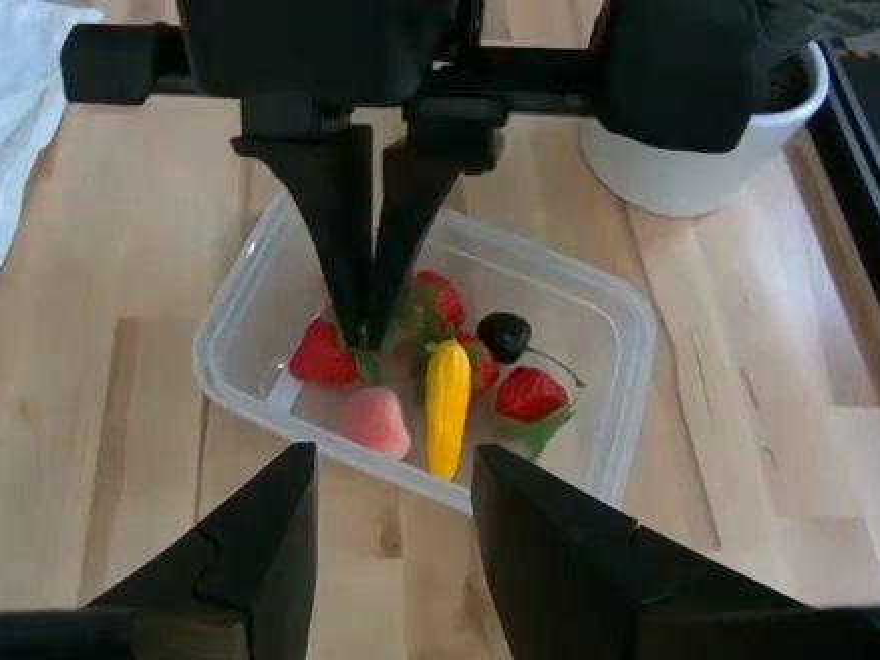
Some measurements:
Distance from the claw tips to the strawberry is estimated at 182 mm.
Aligning the TCP with the dark berry requires a shift to the right.
The side-to-side move that centers the gripper on the white pot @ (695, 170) is 175 mm to the right.
In the gripper's forward direction, the gap from the tips to the dark berry measures 194 mm.
